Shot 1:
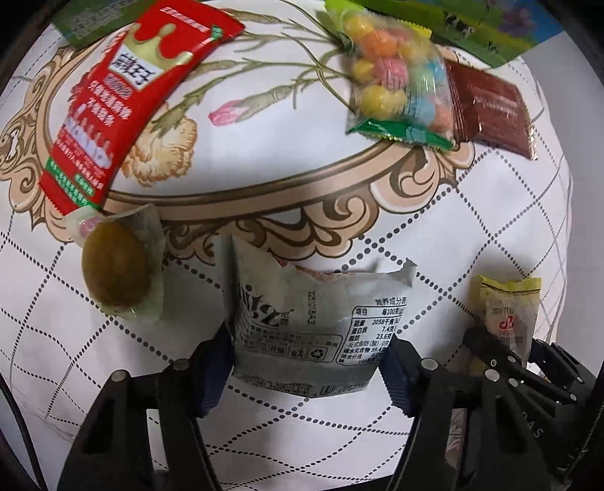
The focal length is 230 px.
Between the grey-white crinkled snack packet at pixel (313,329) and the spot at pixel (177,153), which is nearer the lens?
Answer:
The grey-white crinkled snack packet at pixel (313,329).
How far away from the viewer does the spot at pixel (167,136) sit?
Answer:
About 0.109 m.
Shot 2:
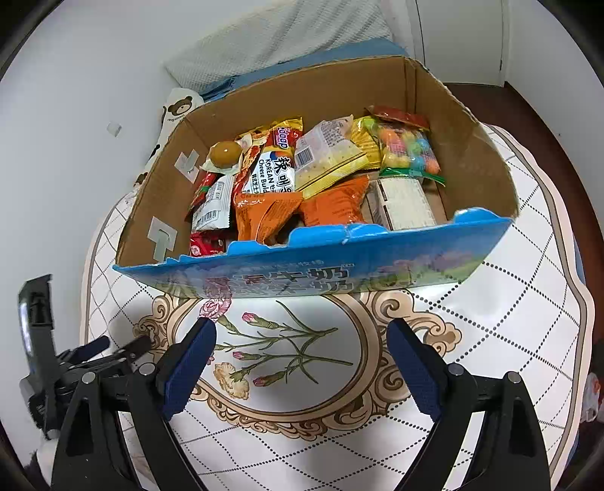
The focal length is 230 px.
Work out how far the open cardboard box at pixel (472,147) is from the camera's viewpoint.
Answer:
About 0.144 m.
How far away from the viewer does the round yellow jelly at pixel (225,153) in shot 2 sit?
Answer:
About 0.283 m.
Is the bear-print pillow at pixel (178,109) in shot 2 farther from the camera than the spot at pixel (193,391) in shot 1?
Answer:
Yes.
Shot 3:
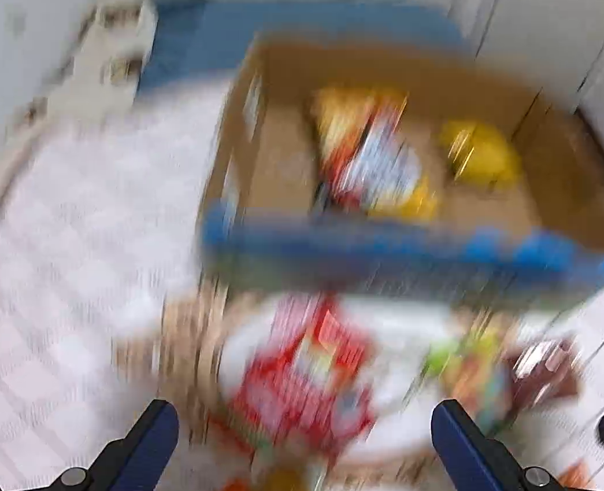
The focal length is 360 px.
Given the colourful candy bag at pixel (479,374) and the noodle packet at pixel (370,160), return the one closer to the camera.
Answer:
The colourful candy bag.
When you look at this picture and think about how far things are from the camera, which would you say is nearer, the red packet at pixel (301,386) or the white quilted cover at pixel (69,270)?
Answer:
The red packet.
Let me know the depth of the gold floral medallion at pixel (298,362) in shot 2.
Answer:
About 0.215 m.
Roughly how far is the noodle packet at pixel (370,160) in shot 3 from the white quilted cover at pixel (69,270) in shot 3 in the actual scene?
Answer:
About 0.313 m.
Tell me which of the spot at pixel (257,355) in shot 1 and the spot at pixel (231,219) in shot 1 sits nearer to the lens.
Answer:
The spot at pixel (257,355) in shot 1.
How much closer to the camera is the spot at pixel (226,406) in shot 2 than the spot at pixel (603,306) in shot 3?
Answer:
0.094 m.
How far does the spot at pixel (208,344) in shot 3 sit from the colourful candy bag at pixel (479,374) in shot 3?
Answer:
About 0.221 m.
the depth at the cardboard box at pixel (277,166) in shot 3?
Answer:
About 0.350 m.
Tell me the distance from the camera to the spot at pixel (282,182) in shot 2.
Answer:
About 0.271 m.
